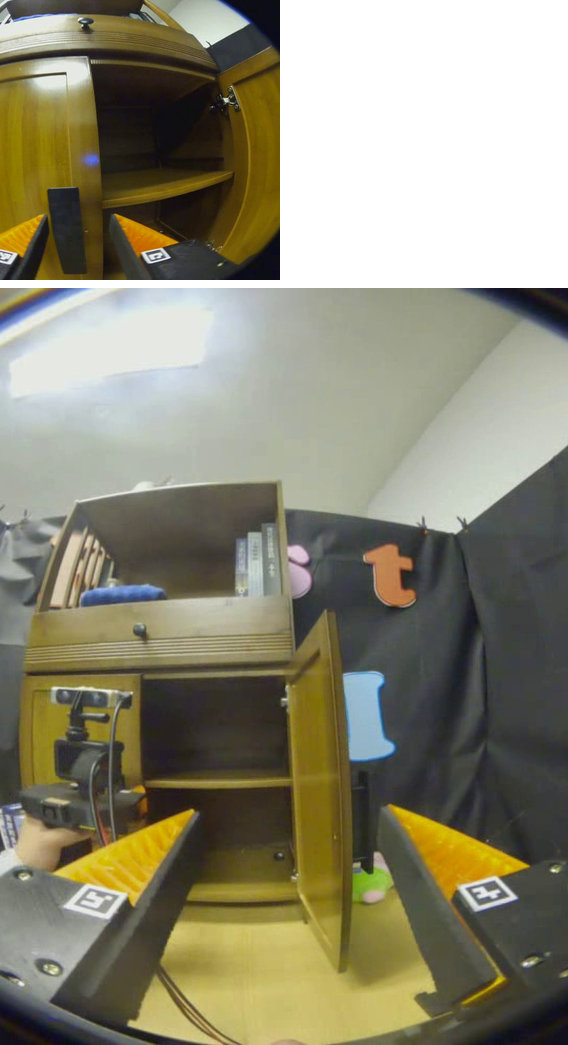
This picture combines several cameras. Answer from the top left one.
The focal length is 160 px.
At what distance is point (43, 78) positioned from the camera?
0.457ft

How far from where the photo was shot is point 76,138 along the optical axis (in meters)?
0.146

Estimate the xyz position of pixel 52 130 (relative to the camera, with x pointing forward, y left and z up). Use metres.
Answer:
(0.137, 0.088, 0.011)

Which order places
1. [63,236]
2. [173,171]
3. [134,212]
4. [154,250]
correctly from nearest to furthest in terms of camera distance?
[154,250]
[63,236]
[173,171]
[134,212]

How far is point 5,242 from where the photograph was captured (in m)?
0.050

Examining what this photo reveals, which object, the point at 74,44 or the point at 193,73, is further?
the point at 193,73

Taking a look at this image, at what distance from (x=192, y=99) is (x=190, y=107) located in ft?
0.082

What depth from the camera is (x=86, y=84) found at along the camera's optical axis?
15.8cm

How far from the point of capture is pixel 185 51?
0.232 metres

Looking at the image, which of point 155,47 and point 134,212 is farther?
point 134,212

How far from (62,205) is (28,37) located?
255 mm

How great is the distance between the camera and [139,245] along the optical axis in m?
0.085

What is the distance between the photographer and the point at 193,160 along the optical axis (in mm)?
383

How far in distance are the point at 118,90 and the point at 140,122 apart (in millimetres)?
223

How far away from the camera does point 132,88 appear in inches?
12.25

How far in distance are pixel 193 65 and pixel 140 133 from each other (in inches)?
12.89

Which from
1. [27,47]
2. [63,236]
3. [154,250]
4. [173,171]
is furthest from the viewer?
[173,171]

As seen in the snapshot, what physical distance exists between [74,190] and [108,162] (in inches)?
14.69

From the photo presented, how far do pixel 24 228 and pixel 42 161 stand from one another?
0.080m

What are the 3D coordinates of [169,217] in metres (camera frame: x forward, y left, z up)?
(0.500, -0.137, -0.310)

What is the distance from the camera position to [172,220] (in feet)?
1.571

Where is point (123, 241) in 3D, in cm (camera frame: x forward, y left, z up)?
(9.1, 0.4, -8.4)

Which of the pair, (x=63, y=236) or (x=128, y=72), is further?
(x=128, y=72)
